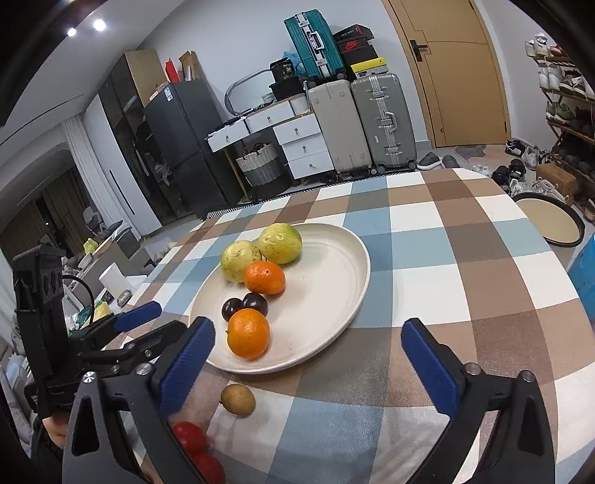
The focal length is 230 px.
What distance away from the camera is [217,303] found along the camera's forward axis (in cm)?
25.4

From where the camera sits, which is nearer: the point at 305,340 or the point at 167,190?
the point at 305,340

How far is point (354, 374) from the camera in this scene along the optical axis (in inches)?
5.73

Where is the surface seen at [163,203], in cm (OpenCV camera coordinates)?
(-182.4, -68.8, 239.8)

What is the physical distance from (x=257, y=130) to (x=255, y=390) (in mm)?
1820

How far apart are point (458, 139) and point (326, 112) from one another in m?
1.28

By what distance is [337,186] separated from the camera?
421 mm

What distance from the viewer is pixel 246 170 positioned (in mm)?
1803

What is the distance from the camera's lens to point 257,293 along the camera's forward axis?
0.21m

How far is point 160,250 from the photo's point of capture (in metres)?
2.15

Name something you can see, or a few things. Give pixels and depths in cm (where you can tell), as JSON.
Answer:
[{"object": "cream plate", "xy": [327, 283], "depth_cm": 22.3}, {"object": "blue box", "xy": [583, 279]}, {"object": "small brown fruit", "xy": [237, 400], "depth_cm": 13.3}, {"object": "dark round tray", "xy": [550, 222]}]

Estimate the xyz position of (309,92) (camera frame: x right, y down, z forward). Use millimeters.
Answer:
(12, -1159, 1295)

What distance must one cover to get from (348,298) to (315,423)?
110 mm

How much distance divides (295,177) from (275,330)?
175.0 cm

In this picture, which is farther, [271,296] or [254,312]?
[271,296]

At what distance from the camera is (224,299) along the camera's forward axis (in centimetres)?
26.1

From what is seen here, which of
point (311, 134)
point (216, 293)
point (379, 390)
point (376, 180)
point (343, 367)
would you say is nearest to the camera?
point (379, 390)

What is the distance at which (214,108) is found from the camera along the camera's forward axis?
181.2 centimetres
